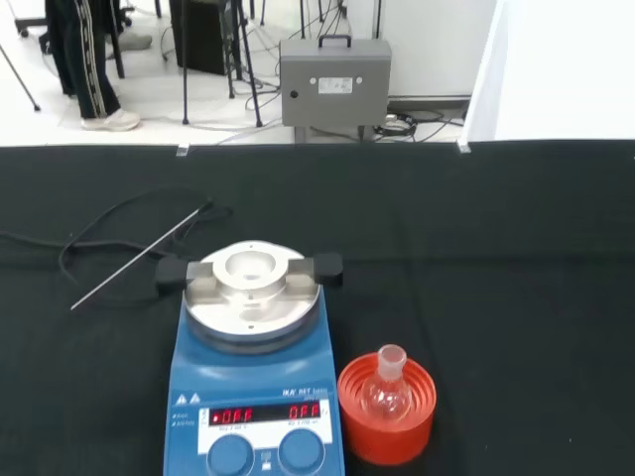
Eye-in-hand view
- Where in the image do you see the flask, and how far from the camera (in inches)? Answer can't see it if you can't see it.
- (x=385, y=392), 22.4 inches
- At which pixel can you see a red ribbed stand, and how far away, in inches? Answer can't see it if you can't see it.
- (x=388, y=444), 21.9 inches
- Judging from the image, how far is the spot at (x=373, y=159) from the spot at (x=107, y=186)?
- About 17.2 inches.
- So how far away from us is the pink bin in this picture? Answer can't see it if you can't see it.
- can't see it
